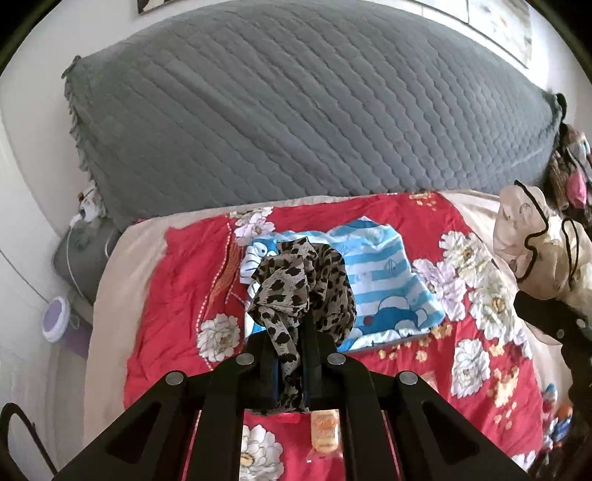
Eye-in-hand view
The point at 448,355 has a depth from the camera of 30 cm.
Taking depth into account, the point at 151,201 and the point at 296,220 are 46 cm apart.
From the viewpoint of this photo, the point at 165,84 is 41 cm away.
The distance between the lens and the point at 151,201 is 61 cm.
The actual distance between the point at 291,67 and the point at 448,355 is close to 70 cm.
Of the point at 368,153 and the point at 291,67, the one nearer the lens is the point at 291,67.
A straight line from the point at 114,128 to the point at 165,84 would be 20 cm long.
